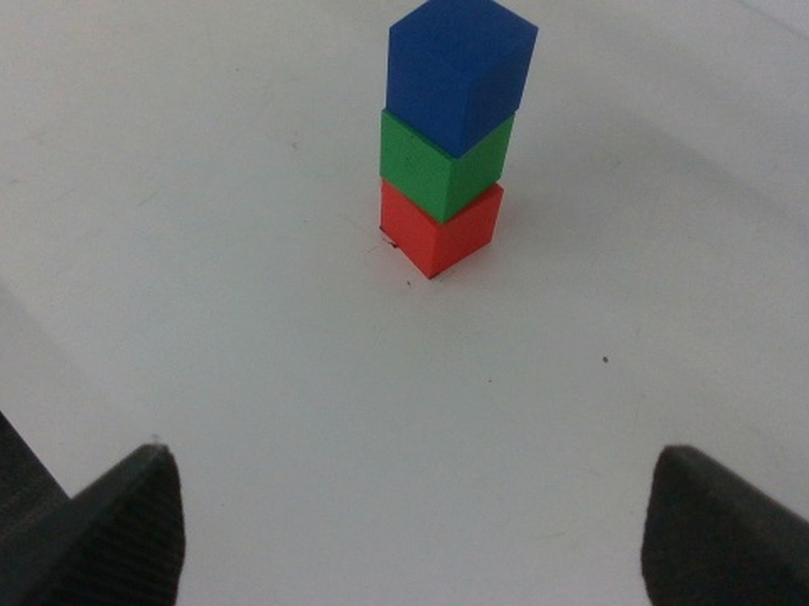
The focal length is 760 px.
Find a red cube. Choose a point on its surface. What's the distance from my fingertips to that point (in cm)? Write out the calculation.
Where the fingertips would meet: pixel (415, 504), depth ≈ 11.9 cm
Red cube: pixel (442, 228), depth ≈ 42.4 cm
Forward = object depth − fingertip depth = 42.4 − 11.9 = 30.5 cm
Right of the fingertips ≈ 3.2 cm
Down from the fingertips ≈ -7.2 cm
Distance = √(forward² + right² + down²) = √(30.5² + 3.2² + (-7.2)²) = 31.5 cm
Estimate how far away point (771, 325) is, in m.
0.451
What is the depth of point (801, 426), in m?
0.418
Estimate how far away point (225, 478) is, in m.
0.396
